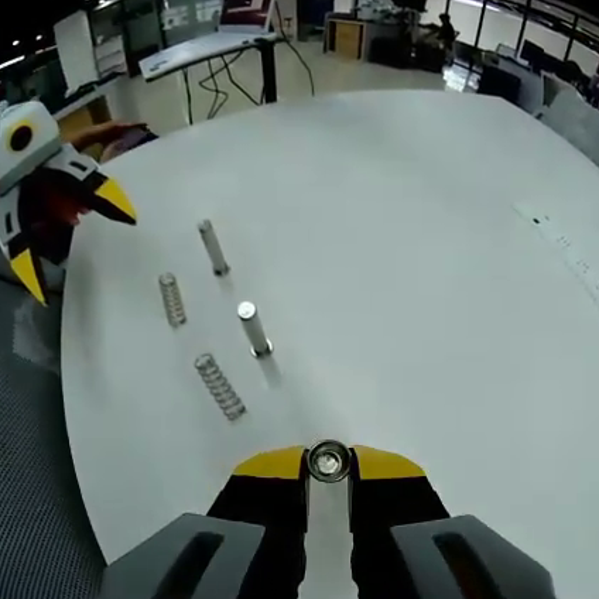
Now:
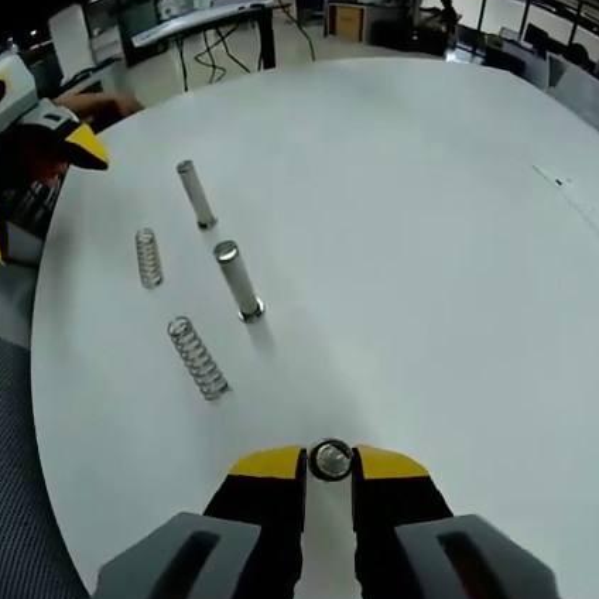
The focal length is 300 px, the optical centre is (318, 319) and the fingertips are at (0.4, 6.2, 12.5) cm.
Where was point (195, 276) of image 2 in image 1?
[213, 315]
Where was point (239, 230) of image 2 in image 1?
[250, 273]
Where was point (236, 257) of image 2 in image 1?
[254, 316]
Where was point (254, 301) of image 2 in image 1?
[265, 342]
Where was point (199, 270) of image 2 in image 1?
[217, 311]
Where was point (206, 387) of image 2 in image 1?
[228, 409]
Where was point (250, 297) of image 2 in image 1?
[262, 339]
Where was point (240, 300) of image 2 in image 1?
[253, 340]
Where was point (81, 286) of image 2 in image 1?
[107, 317]
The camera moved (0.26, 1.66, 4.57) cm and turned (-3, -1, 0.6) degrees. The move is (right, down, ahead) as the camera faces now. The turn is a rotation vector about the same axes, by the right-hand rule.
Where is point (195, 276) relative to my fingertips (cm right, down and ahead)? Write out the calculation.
Match in image 1: (213, 315)
Lens distortion: too large to triangulate
Estimated depth ≈ 19.5 cm
Right of the camera ≈ -8.6 cm
Down from the camera ≈ -3.0 cm
From the fingertips = (right, down, depth) − fingertips = (-8.6, -3.0, 19.5) − (0.4, 6.2, 12.5) = (-9.0, -9.2, 7.0) cm
Would closing now pinch that exact spot? no
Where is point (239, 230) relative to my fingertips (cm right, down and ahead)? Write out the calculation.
Match in image 1: (250, 273)
Lens distortion: too large to triangulate
Estimated depth ≈ 21.4 cm
Right of the camera ≈ -6.0 cm
Down from the camera ≈ -6.7 cm
From the fingertips = (right, down, depth) − fingertips = (-6.0, -6.7, 21.4) − (0.4, 6.2, 12.5) = (-6.4, -12.9, 8.9) cm
Would closing now pinch that exact spot? no
